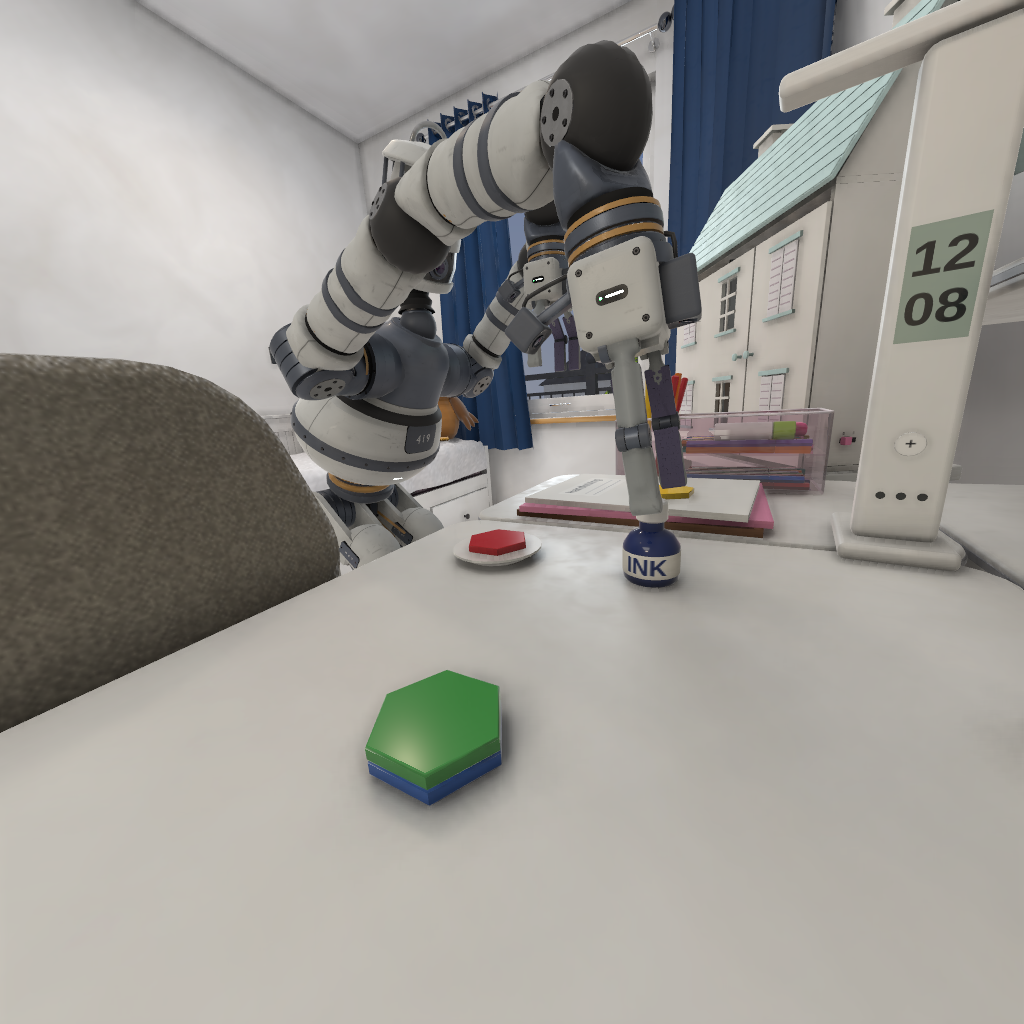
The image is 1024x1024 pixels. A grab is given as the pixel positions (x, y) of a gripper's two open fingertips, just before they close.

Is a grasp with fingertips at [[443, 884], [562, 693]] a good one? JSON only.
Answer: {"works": false, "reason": "slips"}

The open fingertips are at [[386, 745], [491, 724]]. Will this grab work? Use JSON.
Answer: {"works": false, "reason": "too_narrow"}

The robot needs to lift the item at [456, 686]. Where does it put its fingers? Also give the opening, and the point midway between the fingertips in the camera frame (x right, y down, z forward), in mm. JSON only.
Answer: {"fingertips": [[341, 760], [528, 712]], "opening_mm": 79, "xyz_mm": [-31, 95, 173]}

